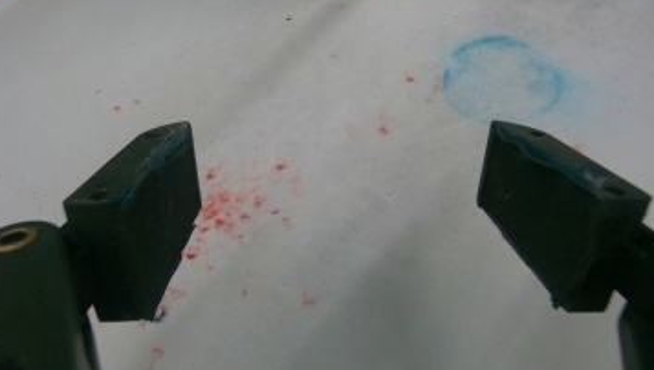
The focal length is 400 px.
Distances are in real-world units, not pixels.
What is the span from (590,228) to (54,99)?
0.887ft

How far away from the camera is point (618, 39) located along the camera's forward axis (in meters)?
0.16

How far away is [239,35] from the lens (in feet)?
0.73

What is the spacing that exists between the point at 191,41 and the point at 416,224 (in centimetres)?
17.1

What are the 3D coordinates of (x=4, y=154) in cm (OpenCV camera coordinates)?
(-18.0, -1.7, 21.6)

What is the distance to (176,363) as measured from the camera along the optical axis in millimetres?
140

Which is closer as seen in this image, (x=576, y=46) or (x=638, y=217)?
(x=638, y=217)

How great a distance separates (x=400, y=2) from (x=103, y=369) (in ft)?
0.69

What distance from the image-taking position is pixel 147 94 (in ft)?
0.70

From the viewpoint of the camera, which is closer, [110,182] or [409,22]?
[110,182]

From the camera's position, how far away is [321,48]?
0.20 metres

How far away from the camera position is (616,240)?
0.07m

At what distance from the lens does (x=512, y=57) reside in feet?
0.56

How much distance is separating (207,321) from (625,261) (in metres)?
0.13

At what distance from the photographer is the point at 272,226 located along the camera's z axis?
0.16 metres

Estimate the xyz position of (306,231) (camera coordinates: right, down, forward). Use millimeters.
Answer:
(-8, 18, 153)
